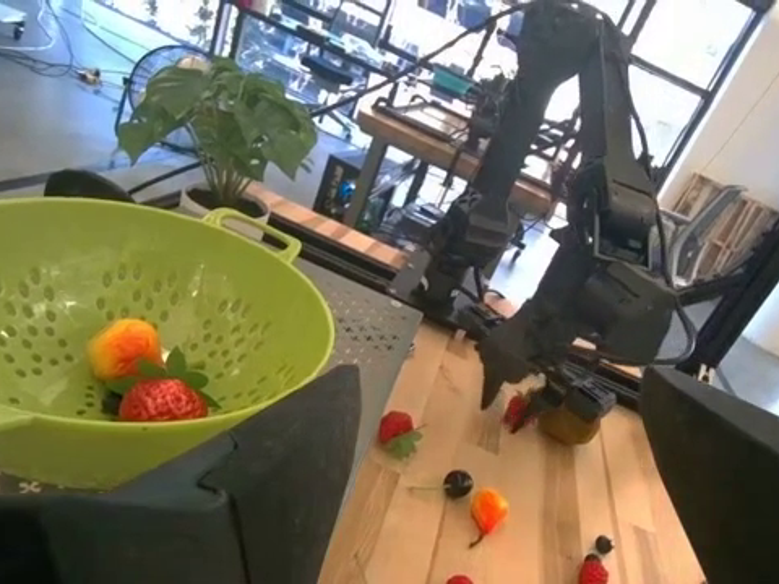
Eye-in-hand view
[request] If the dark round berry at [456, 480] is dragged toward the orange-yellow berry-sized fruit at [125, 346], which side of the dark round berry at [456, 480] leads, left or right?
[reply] left
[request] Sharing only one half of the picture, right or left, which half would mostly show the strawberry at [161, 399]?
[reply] left
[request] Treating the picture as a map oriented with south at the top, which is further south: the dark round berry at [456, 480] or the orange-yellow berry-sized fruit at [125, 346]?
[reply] the orange-yellow berry-sized fruit
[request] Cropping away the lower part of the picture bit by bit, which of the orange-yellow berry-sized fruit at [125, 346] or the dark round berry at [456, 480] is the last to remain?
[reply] the orange-yellow berry-sized fruit
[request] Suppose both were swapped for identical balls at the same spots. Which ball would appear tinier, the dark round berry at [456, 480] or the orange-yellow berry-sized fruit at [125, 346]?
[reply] the dark round berry
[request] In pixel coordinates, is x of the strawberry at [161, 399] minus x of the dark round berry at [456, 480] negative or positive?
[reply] negative
